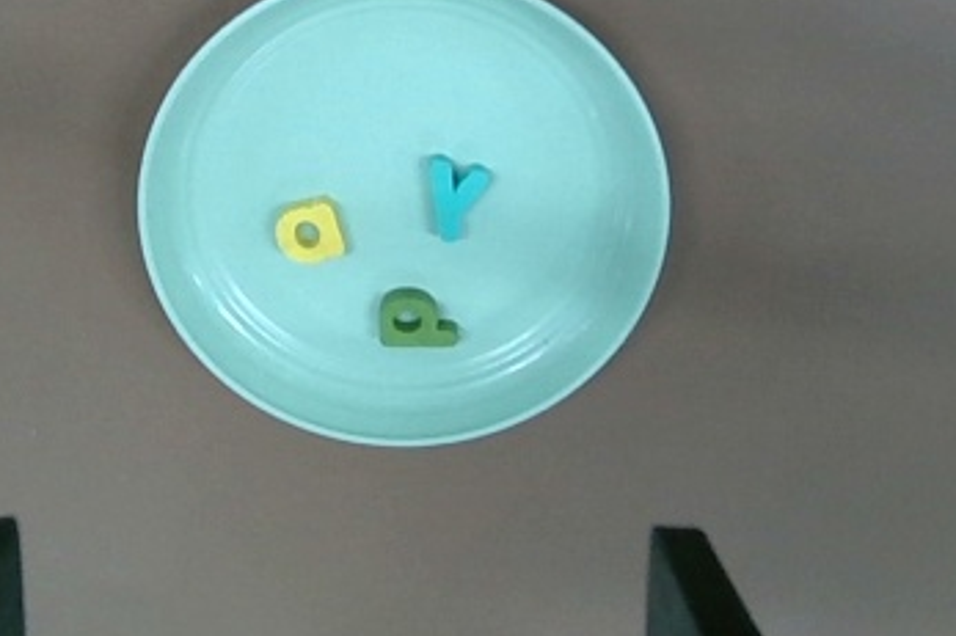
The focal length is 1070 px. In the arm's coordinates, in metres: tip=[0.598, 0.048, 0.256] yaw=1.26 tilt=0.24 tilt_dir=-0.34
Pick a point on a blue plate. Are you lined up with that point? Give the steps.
Blue plate: at (301, 196)
Spot straight below the gripper: (381, 89)
Gap right in the picture ≈ -0.032 m
Gap up in the picture ≈ -0.043 m
Picture right, in the arm's axes = (cos(yaw), sin(yaw)) = (cos(1.26), sin(1.26)) = (0.306, 0.952)
Picture up, in the arm's axes = (-sin(yaw), cos(yaw)) = (-0.952, 0.306)
Move = gap right · picture right + gap up · picture up = -0.032 · (0.306, 0.952) + (-0.043) · (-0.952, 0.306) = (0.031, -0.044) m
New position = tip + move = (0.598, 0.048) + (0.031, -0.044) = (0.629, 0.004) m
Length of the move = √(0.031² + (-0.044)²) = 0.054 m
Lined up (within 0.02 m)? 0.054 ≥ 0.02, so no
